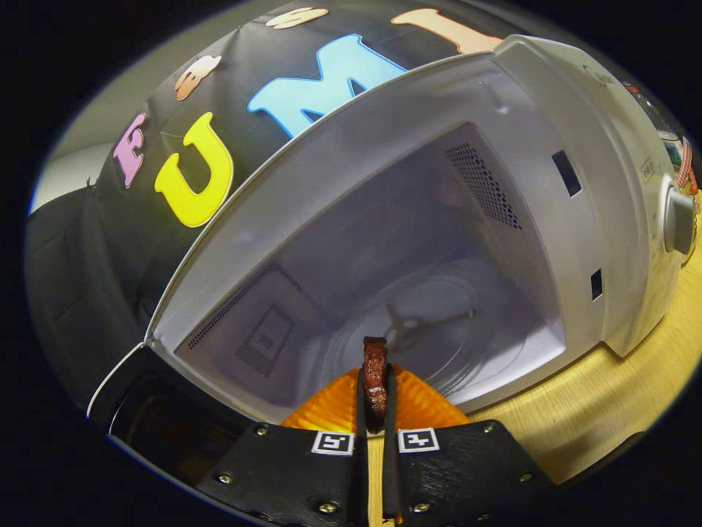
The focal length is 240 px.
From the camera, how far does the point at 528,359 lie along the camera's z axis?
0.122 m

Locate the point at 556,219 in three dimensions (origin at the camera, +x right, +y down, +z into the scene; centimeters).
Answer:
(8.6, -2.3, 7.2)

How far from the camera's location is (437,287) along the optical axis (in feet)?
0.890

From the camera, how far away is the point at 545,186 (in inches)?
2.62

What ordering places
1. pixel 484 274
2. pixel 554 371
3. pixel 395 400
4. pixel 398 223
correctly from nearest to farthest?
pixel 395 400 < pixel 554 371 < pixel 484 274 < pixel 398 223

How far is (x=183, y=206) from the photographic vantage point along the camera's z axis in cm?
54.5

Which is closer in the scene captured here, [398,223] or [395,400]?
[395,400]

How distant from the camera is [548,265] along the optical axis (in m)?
0.086

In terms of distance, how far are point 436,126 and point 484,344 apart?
182 millimetres

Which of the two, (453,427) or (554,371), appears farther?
(554,371)

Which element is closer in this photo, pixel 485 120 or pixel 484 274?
pixel 485 120

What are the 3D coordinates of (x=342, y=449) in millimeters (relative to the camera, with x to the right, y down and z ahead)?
(-5, 66, 52)

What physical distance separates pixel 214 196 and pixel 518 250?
643 mm

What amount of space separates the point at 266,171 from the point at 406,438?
0.120 meters

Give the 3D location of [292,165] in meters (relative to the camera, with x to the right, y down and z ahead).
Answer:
(-0.022, -0.041, 0.080)

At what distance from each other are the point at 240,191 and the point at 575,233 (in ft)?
0.479

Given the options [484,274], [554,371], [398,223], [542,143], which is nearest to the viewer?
[542,143]

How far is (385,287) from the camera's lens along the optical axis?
35.3 cm

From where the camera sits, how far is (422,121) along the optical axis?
2.61 inches

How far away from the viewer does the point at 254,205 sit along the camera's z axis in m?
0.088

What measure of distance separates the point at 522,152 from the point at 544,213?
0.101 ft

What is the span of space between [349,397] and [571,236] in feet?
0.446

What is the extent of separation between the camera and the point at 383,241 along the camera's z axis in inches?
13.05
